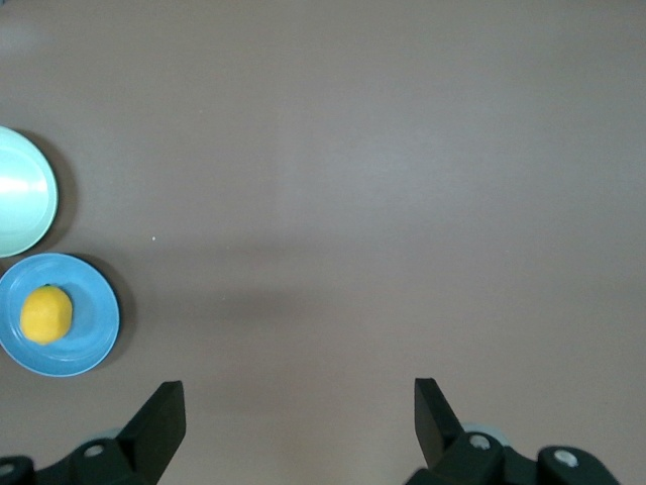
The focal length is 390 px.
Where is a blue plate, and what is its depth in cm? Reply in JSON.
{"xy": [92, 340], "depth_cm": 63.1}
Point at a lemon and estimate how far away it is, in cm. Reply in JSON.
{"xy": [45, 314], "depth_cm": 57.7}
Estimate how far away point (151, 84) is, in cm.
59.4
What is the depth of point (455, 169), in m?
0.606
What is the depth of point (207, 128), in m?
0.601
